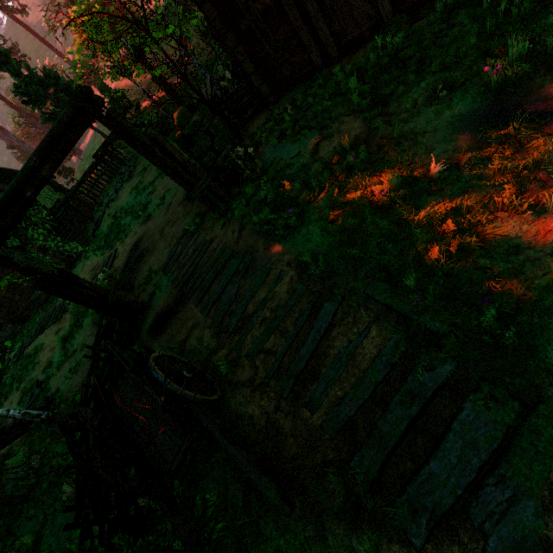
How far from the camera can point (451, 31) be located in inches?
184

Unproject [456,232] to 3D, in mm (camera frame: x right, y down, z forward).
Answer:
(1997, -493, 3064)

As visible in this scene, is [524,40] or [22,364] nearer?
[524,40]

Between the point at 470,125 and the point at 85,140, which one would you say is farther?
the point at 85,140

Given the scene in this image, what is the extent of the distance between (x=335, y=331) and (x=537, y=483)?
6.86ft

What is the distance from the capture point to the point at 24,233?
5.72 m

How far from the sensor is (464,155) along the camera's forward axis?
3.38m

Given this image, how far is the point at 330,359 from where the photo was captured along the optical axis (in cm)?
345

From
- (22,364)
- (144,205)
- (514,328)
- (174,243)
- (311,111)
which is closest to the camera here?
(514,328)

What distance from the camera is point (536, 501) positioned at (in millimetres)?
1947

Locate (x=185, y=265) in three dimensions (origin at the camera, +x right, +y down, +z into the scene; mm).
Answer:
(-2376, -282, 7207)

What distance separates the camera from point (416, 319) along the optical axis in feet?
9.83

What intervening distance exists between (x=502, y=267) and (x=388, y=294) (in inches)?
43.5

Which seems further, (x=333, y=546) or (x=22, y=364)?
(x=22, y=364)

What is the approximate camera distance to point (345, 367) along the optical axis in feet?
10.7

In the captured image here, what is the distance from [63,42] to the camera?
5222 centimetres

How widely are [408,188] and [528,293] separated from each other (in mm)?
1861

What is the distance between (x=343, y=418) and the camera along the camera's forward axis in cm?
301

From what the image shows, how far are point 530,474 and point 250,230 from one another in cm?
526

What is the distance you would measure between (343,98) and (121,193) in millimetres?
14215

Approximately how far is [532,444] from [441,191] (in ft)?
8.92

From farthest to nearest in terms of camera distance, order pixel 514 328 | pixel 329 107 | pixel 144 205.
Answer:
pixel 144 205 → pixel 329 107 → pixel 514 328

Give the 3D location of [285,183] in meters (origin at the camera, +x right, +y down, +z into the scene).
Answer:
(0.17, -1.77, 5.27)
